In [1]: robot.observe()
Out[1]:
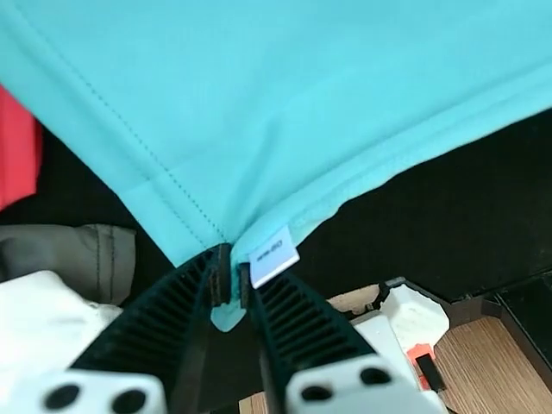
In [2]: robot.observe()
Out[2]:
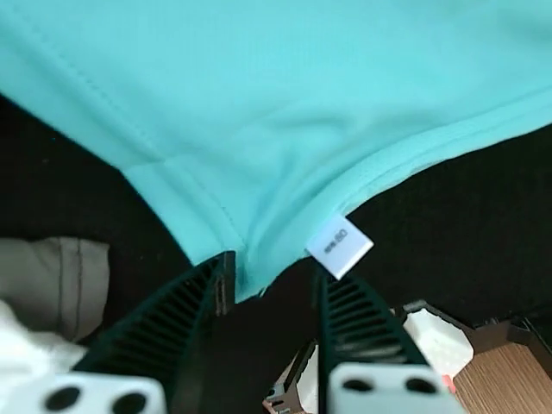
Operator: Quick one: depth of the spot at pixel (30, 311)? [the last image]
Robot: 5 inches
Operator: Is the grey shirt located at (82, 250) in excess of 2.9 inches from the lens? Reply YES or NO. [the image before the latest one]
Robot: YES
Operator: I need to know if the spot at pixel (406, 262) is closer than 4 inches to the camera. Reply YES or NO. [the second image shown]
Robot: NO
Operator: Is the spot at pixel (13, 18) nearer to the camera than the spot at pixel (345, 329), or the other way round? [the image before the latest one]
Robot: the spot at pixel (345, 329)
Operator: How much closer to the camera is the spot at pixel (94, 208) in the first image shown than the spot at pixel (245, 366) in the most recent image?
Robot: 2 inches
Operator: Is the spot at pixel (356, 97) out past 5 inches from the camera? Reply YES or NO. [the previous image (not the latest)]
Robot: YES
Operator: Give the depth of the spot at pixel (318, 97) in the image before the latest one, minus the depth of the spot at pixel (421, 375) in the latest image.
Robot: 3 inches
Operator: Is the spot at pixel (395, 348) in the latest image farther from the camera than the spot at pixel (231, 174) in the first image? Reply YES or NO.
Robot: NO
